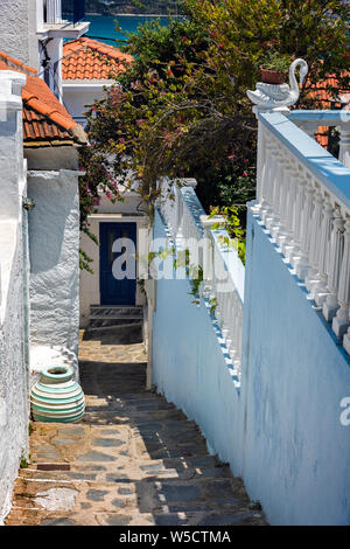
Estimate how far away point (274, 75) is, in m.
6.246
